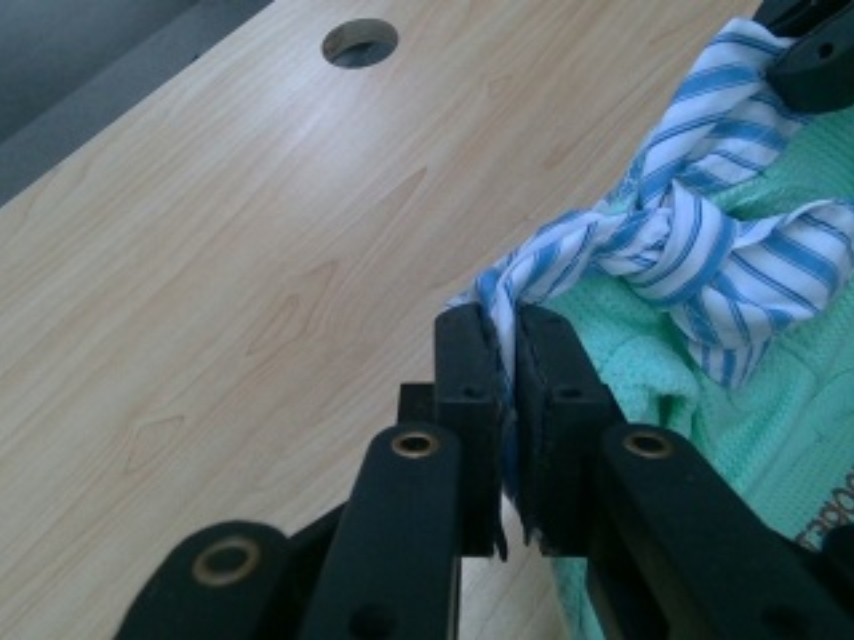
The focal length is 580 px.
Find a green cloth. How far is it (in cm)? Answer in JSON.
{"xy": [839, 412], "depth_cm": 20.4}
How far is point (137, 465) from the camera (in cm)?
24.2
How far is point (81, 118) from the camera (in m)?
1.204
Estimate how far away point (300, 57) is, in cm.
36.3
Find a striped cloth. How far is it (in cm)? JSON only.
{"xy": [743, 276], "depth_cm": 10.9}
